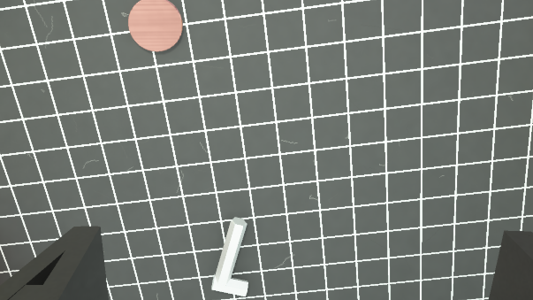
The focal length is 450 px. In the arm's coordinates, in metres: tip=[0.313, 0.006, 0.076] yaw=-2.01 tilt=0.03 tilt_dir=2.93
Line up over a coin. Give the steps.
Coin: pixel (155, 24)
Going straight down, the gripper lands at: (268, 89)
Offset right in the picture ~ -0.045 m
Offset up in the picture ~ 0.027 m
Picture right, in the arm's axes = (cos(yaw), sin(yaw)) = (cos(-2.01), sin(-2.01)) = (-0.425, -0.905)
Picture up, in the arm's axes = (-sin(yaw), cos(yaw)) = (0.905, -0.425)
Move = offset right * picture right + offset up * picture up = -0.045 * (-0.425, -0.905) + 0.027 * (0.905, -0.425) = (0.044, 0.029) m
Goal = tip + move = (0.313, 0.006) + (0.044, 0.029) = (0.357, 0.035) m
Length of the move = sqrt(0.044**2 + 0.029**2) = 0.053 m
Lined up to begin with (within 0.02 m)? 0.053 >= 0.02, so no
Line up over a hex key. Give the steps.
Hex key: pixel (229, 261)
Going straight down, the gripper lands at: (268, 89)
Offset right in the picture ~ -0.016 m
Offset up in the picture ~ -0.081 m
Picture right, in the arm's axes = (cos(yaw), sin(yaw)) = (cos(-2.01), sin(-2.01)) = (-0.425, -0.905)
Picture up, in the arm's axes = (-sin(yaw), cos(yaw)) = (0.905, -0.425)
Move = offset right * picture right + offset up * picture up = -0.016 * (-0.425, -0.905) + (-0.081) * (0.905, -0.425) = (-0.067, 0.049) m
Goal = tip + move = (0.313, 0.006) + (-0.067, 0.049) = (0.246, 0.055) m
Length of the move = sqrt((-0.067)**2 + 0.049**2) = 0.083 m
Lined up to begin with (within 0.02 m)? 0.083 >= 0.02, so no
